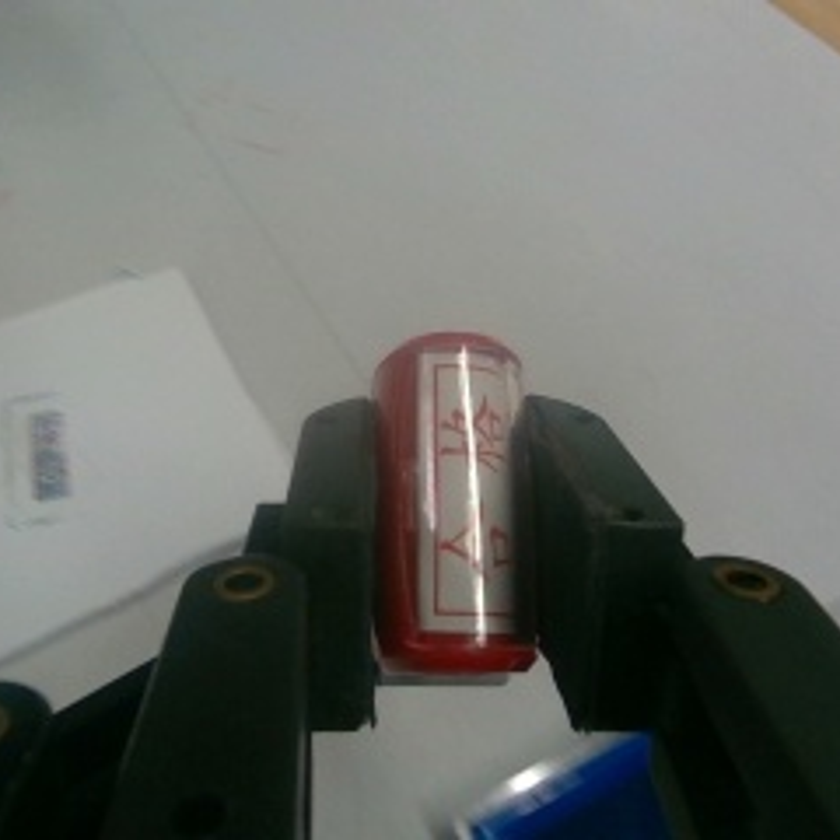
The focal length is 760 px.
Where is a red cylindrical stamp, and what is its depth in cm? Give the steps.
Location: (456, 628)
Edges: (440, 334), (457, 673)
Size in the image = sqrt((457 - 440)**2 + (673 - 334)**2) = 339 px
True size ~ 4.1 cm
Distance = focal length * true size / size in the image = 760 * 4.1 / 339 = 9.2 cm
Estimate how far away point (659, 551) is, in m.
0.07
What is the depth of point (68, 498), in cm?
22.1
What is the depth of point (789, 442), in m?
0.25
